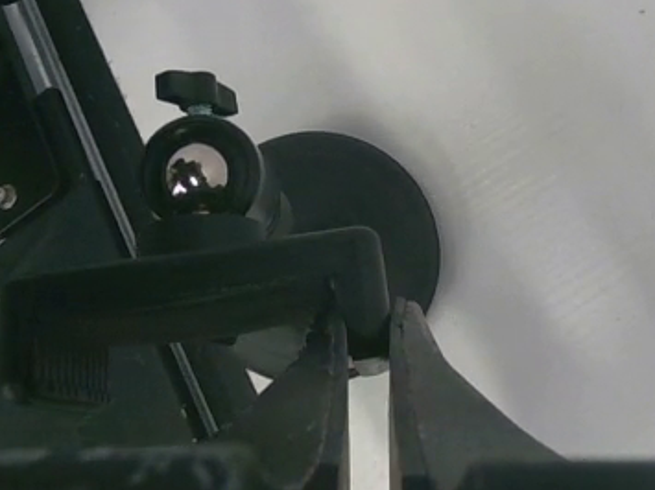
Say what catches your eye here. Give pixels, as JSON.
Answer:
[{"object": "phone stand", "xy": [349, 221]}]

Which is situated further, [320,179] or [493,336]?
[320,179]

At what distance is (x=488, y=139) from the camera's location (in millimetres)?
321

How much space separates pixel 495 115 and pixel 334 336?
225 mm

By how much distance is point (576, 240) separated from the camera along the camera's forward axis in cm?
30.0

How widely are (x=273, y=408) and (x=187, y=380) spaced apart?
285 mm

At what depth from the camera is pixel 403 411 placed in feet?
0.30

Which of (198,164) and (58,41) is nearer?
(198,164)

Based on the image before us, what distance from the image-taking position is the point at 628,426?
28.3 cm

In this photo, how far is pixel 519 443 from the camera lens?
7.9 centimetres

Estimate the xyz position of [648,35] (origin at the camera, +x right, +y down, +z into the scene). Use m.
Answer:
(0.139, -0.090, 0.299)

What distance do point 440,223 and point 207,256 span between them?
19.9cm

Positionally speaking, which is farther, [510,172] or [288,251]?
[510,172]

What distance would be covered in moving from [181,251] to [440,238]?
0.19 m

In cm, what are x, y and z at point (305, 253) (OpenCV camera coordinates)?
(-0.4, 0.2, 13.9)

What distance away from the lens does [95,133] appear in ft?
1.35

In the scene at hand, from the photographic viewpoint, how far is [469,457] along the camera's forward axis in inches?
2.88

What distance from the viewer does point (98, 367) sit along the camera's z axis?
0.15 m
